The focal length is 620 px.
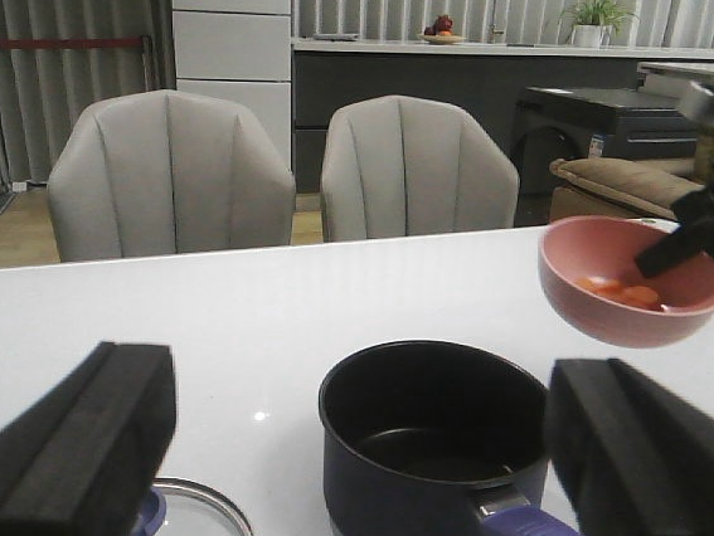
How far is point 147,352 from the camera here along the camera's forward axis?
0.333ft

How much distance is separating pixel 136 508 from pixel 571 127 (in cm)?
230.8

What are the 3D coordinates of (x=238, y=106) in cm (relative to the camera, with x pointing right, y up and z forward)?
(-26.5, 36.3, 138.1)

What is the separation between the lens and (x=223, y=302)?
77.1 centimetres

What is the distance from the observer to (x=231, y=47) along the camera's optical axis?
10.068 feet

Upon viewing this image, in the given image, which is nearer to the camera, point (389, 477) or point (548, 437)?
point (548, 437)

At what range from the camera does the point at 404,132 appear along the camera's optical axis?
1.463 m

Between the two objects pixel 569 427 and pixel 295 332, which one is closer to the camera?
pixel 569 427

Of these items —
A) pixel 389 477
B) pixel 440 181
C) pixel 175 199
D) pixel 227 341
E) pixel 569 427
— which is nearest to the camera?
pixel 569 427

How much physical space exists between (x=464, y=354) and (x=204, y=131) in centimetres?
100.8

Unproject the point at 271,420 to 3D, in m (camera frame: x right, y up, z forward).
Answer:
(-0.076, -0.135, 0.555)

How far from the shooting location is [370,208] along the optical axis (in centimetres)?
143.5

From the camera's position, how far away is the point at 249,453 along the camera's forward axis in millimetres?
516

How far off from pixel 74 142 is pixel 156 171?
0.550 ft

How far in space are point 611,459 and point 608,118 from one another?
85.25 inches

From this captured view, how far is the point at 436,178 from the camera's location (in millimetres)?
1468

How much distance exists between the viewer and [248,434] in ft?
1.763

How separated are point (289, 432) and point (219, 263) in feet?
1.295

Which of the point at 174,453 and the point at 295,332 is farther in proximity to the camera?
the point at 295,332

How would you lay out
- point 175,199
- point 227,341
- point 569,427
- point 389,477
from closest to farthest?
point 569,427
point 389,477
point 227,341
point 175,199

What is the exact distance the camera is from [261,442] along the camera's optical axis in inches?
20.83

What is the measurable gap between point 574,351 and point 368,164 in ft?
2.709

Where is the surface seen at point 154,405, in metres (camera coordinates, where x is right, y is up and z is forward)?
(-0.031, -0.021, 0.098)
